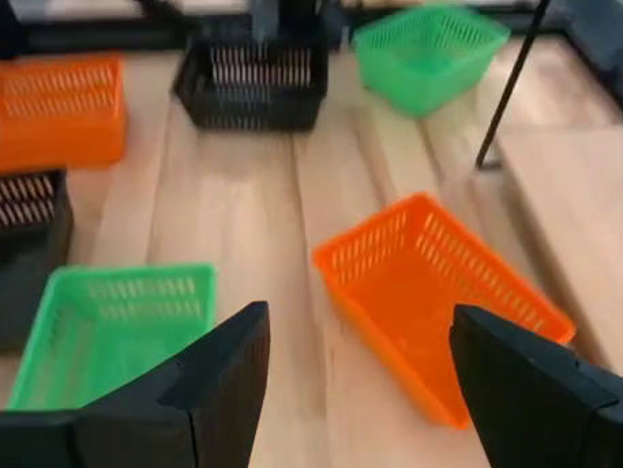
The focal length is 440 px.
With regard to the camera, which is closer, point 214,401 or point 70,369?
point 214,401

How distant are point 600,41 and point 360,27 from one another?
1.010 ft

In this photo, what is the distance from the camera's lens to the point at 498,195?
1.405 ft

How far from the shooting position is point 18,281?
36.7 centimetres

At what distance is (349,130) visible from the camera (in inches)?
19.13

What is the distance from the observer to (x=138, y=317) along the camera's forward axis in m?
0.340

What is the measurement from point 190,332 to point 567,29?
2.048 feet

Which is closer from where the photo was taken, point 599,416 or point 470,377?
point 599,416

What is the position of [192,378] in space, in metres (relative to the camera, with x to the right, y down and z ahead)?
(-0.018, 0.022, 0.067)

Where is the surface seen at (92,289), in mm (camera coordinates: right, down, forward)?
(-155, 40, 316)

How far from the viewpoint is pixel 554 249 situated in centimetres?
33.6

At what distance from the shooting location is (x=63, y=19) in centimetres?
59.7

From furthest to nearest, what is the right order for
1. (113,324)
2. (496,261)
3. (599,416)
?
(113,324)
(496,261)
(599,416)

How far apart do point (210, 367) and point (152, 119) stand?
18.83 inches

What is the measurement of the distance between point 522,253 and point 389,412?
190mm

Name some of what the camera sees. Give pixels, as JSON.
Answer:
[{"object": "orange basket", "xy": [445, 300]}]

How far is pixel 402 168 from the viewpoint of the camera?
0.451 metres

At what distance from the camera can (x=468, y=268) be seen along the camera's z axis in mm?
337
